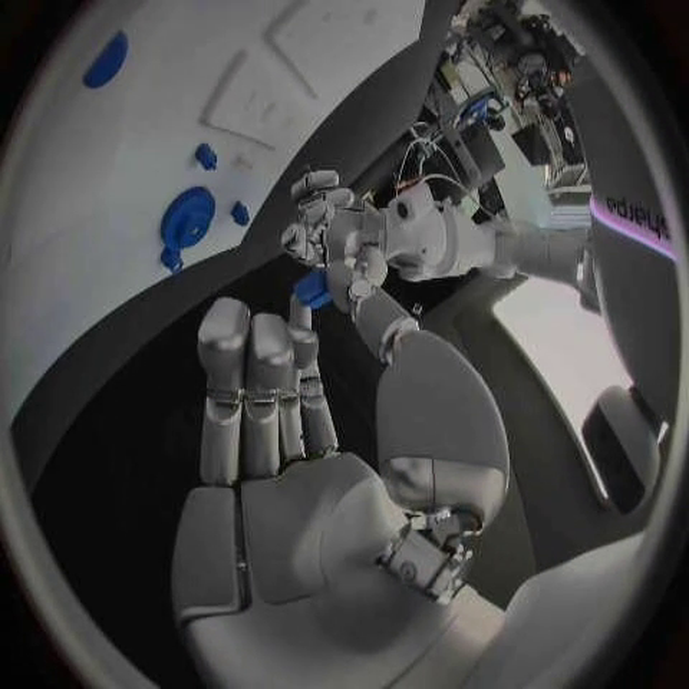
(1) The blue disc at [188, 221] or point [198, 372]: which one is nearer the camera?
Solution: The blue disc at [188, 221] is closer to the camera.
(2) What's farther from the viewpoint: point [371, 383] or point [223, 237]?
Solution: Point [371, 383], by depth.
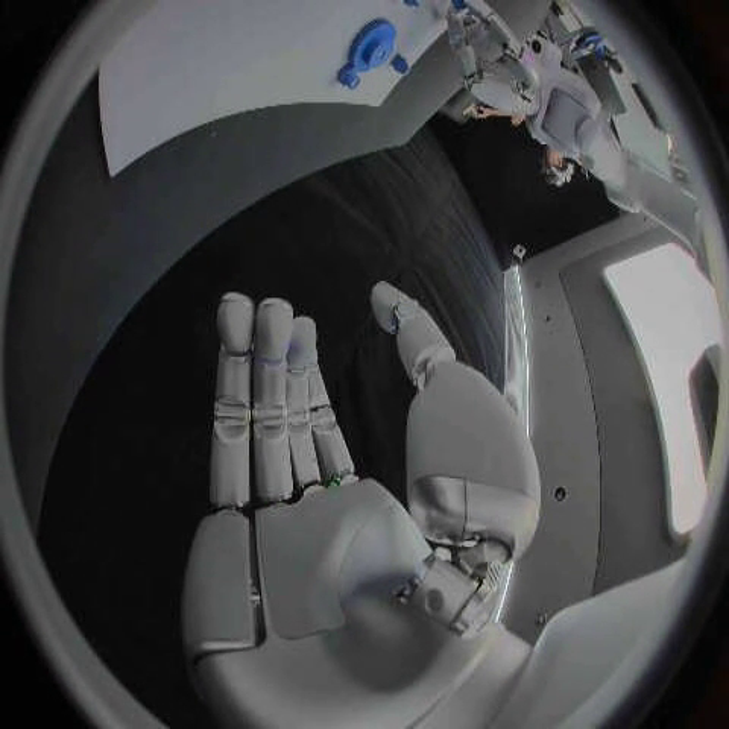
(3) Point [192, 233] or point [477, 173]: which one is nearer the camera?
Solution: Point [192, 233] is closer to the camera.
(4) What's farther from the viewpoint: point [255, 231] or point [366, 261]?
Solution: Point [366, 261], by depth.
